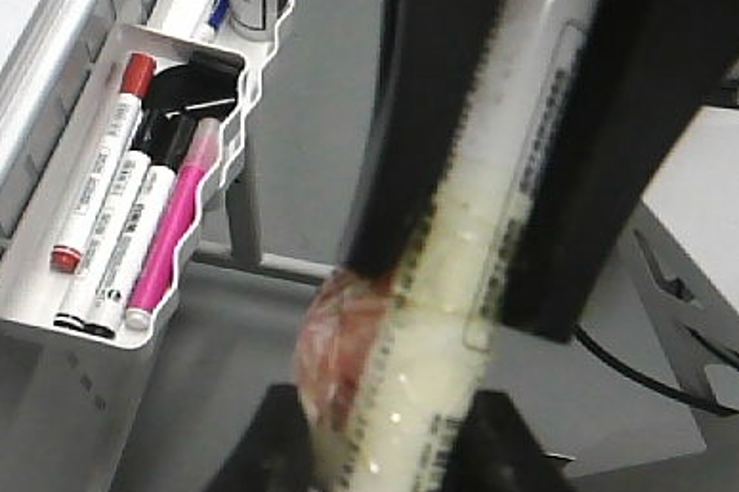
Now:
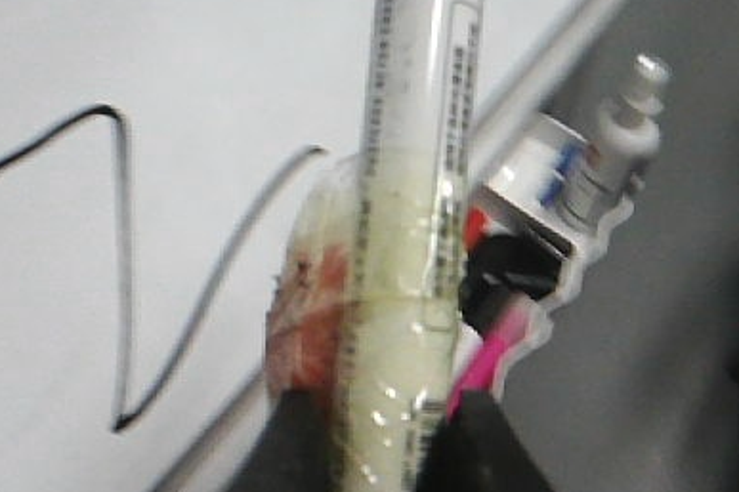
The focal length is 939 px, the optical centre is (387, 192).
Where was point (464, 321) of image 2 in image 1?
[157, 162]
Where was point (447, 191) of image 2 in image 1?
moved
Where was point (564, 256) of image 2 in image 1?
[238, 69]
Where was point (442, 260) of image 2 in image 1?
moved
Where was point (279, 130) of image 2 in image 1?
out of view
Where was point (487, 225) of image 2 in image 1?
[153, 64]
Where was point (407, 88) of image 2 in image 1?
moved
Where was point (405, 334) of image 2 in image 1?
moved
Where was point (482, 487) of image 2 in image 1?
on the gripper
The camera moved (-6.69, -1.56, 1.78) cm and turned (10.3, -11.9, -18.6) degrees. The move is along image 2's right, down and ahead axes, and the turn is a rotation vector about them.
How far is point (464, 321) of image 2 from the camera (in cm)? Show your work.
In image 1: (157, 162)
Lens distortion: small
With the camera's turn undone = (157, 162) rotated by (-10.3, 11.9, 18.6) degrees = (347, 288)
Parallax in x = 347 − 464 = -117 px
Pixels from centre = 347 − 387 = -40 px
Depth = (focal length × move right − pixels from centre × move ahead) ÷ parallax = (939 × (-6.69) − (-40) × 1.78) ÷ (-117) = (-6281.91 − (-71.2)) ÷ (-117) = -6210.71 ÷ (-117) = 53.1 cm
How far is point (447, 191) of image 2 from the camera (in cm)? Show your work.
In image 1: it moved, so can't triangulate
Estimated depth ≈ 12.6 cm
